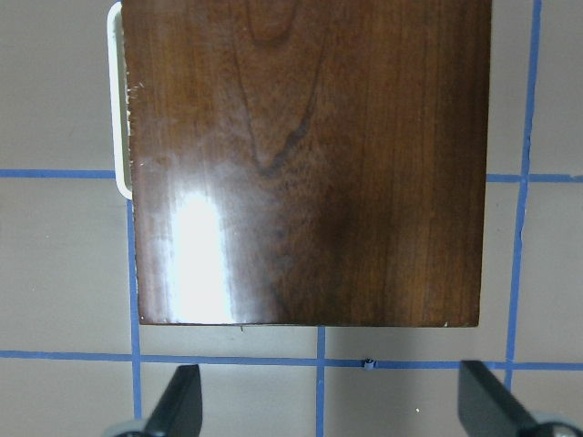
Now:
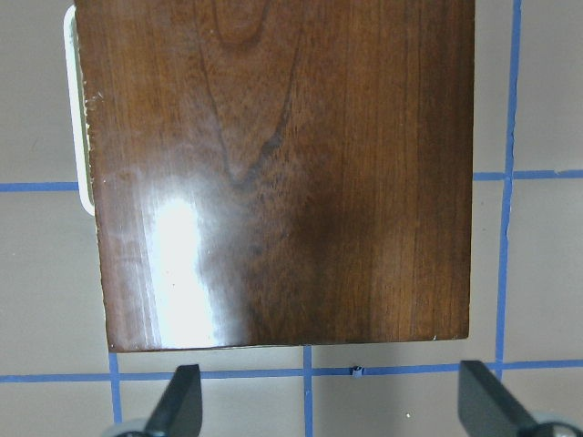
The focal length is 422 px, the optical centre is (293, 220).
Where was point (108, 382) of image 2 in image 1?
[130, 363]
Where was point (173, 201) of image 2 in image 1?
[204, 185]
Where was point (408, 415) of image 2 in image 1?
[418, 410]
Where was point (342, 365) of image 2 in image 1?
[355, 357]
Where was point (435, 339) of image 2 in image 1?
[447, 325]
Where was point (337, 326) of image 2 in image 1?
[352, 308]
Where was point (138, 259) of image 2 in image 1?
[170, 237]
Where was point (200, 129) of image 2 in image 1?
[231, 119]
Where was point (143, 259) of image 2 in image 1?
[174, 238]
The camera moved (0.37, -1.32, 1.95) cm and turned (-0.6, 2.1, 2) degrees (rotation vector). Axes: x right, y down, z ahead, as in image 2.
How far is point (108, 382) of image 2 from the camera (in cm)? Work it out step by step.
Same point in image 1: (130, 363)
Lens distortion: small
With the camera's turn undone = (130, 363) rotated by (0.6, -2.1, -2) degrees = (118, 366)
Disparity in y = 366 − 382 = -16 px
Pixels from centre = 366 − 220 = 146 px
Depth = (focal length × move down − pixels from centre × move ahead) / disparity = (422 × (-1.32) − 146 × 1.95) / (-16) = (-557.04 − 284.7) / (-16) = -841.74 / (-16) = 52.6 cm
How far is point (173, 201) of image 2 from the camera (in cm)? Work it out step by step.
Same point in image 1: (204, 185)
Lens distortion: small
With the camera's turn undone = (204, 185) rotated by (0.6, -2.1, -2) degrees = (186, 184)
Disparity in y = 184 − 201 = -17 px
Pixels from centre = 184 − 220 = -36 px
Depth = (focal length × move down − pixels from centre × move ahead) / disparity = (422 × (-1.32) − (-36) × 1.95) / (-17) = (-557.04 − (-70.2)) / (-17) = -486.84 / (-17) = 28.6 cm
